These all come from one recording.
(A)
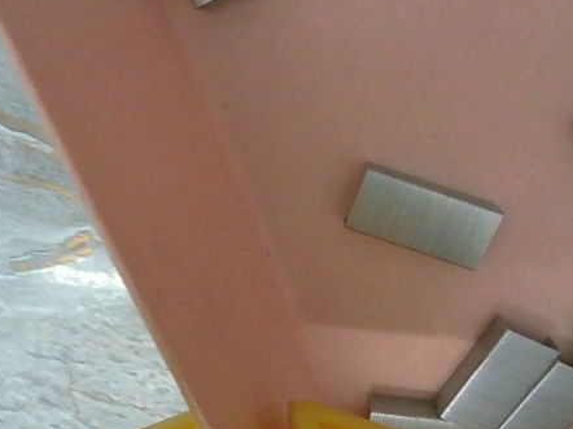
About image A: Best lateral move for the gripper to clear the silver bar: left.
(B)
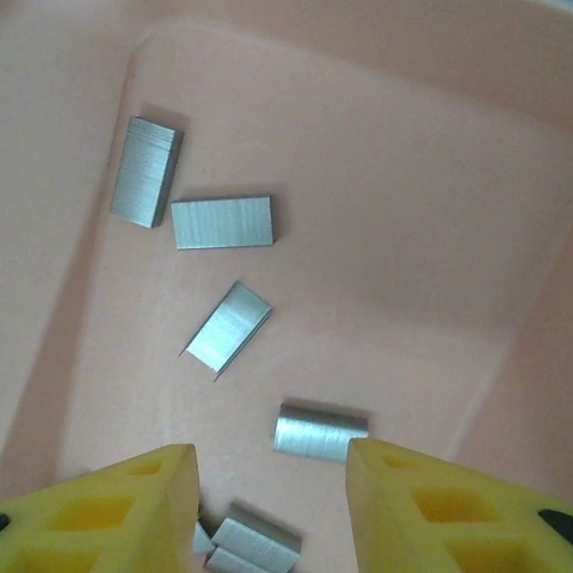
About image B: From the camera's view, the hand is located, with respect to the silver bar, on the right.
